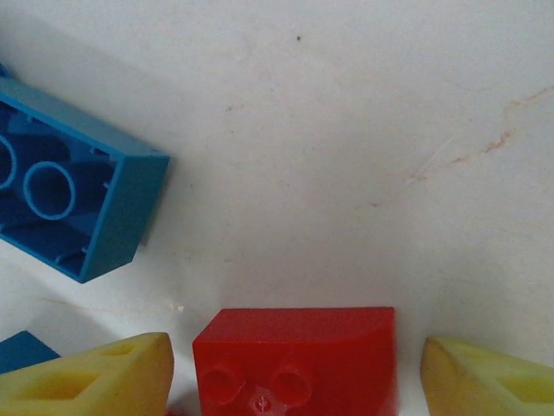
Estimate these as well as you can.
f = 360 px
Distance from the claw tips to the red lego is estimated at 1.5 centimeters.
